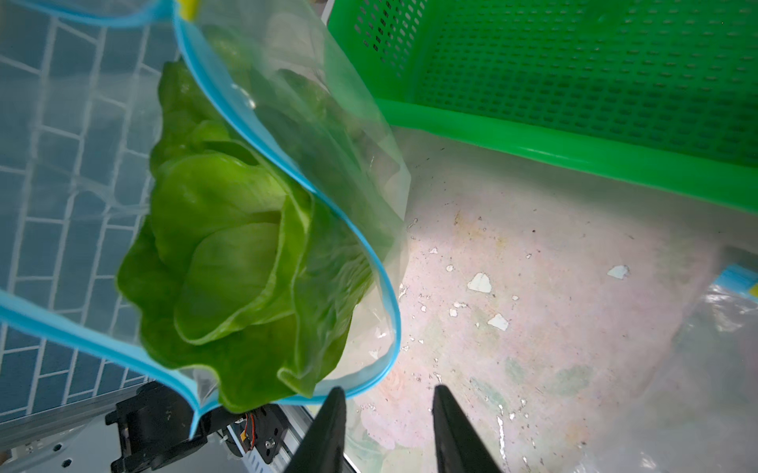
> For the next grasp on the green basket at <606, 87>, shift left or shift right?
right
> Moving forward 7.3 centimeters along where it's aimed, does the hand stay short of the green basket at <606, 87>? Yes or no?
yes
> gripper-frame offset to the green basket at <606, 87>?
17.2 centimeters right; 9.8 centimeters up; 17.4 centimeters forward
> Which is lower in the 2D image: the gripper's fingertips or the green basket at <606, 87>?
the gripper's fingertips
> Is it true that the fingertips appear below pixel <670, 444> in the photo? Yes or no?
no
